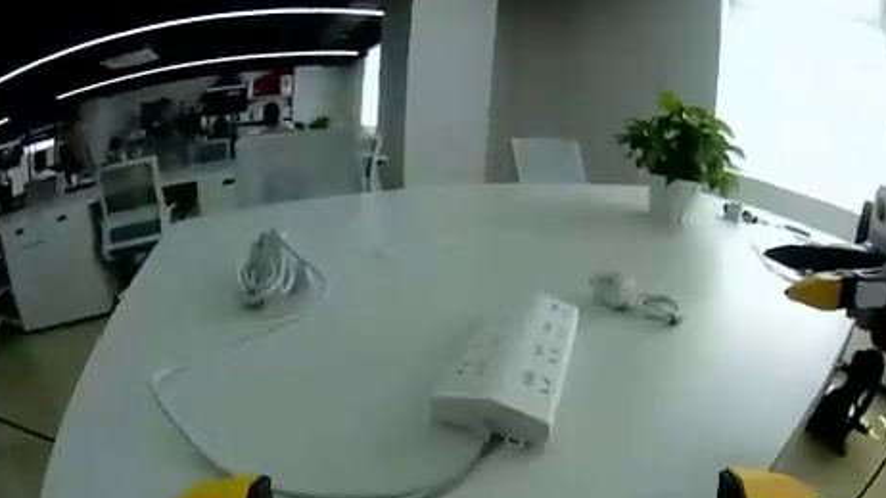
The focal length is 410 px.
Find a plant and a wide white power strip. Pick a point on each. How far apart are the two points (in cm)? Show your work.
Plant: at (683, 144), depth ≈ 93.5 cm
Wide white power strip: at (499, 389), depth ≈ 29.6 cm
Difference across the image ≈ 68.8 cm
Depth difference = 93.5 - 29.6 = 63.9 cm
Straight-line distance = sqrt(difference across the image^2 + depth difference^2) = sqrt(68.8^2 + 63.9^2) = 93.9 cm
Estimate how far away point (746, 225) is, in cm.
119.4
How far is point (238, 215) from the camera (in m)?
0.914
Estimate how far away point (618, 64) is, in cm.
259.9
